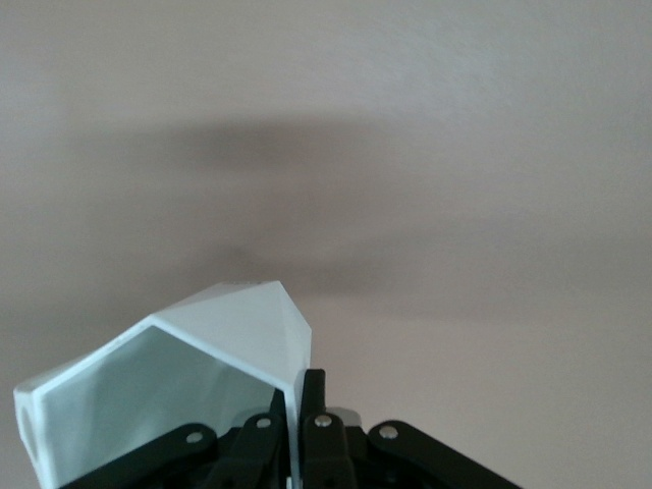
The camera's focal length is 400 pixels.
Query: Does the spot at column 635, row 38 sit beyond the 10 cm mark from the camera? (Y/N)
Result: Y
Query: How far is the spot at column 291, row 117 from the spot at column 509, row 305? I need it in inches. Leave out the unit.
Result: 8.0
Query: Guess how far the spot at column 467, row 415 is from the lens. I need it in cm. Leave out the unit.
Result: 32.1
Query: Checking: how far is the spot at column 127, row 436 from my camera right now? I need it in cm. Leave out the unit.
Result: 15.3
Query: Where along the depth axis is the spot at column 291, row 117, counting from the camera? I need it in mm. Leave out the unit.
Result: 252
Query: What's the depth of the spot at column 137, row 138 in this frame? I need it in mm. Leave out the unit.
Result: 261
